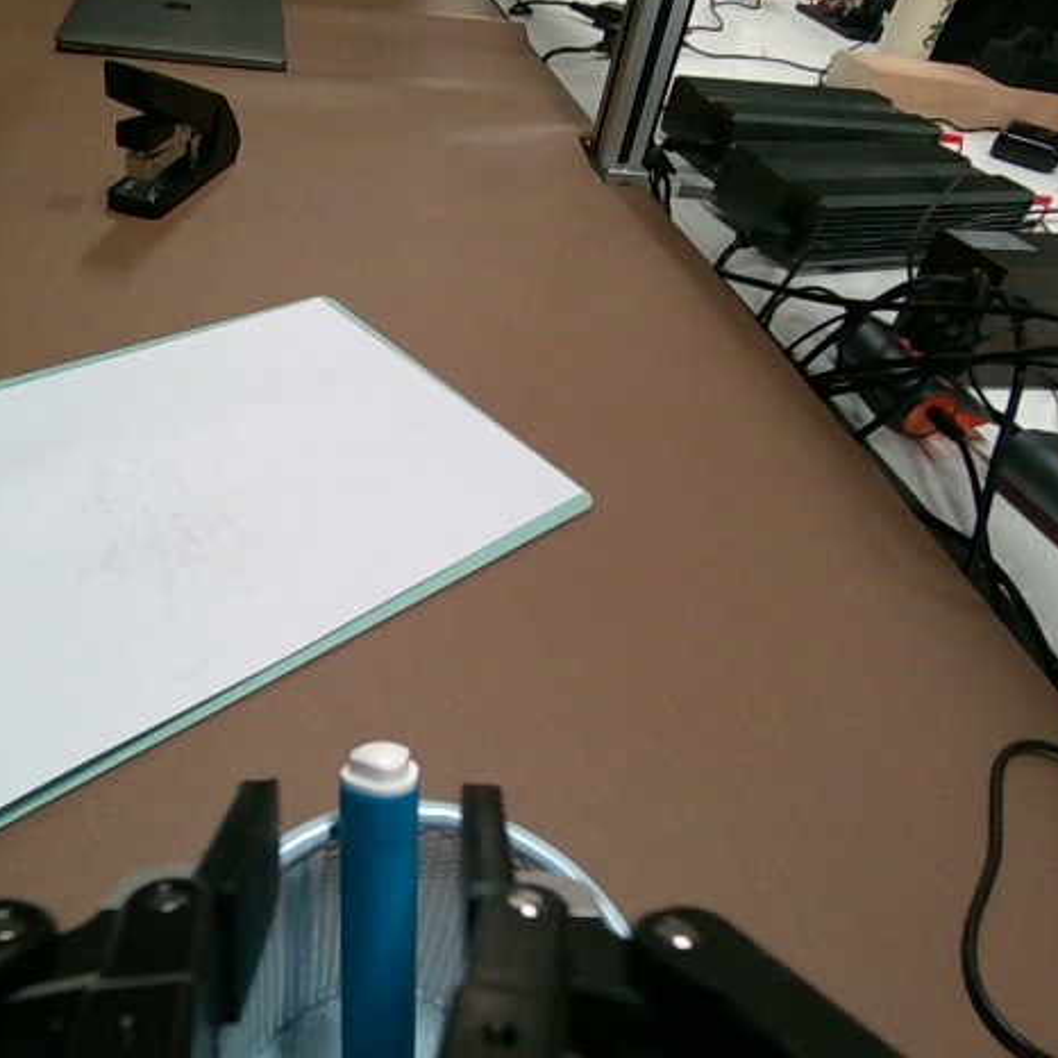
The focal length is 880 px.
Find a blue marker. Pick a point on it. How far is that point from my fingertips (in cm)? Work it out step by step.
Where the fingertips would meet: pixel (374, 837), depth ≈ 16.4 cm
Blue marker: pixel (378, 900), depth ≈ 16.2 cm
Ahead = object depth - fingertip depth = 16.2 - 16.4 = -0.2 cm
Right of the fingertips ≈ 0.1 cm
Down from the fingertips ≈ 1.1 cm
Distance = √(ahead² + right² + down²) = √((-0.2)² + 0.1² + 1.1²) = 1.1 cm
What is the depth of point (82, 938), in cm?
11.9
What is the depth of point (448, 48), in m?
0.996
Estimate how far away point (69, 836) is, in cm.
26.4
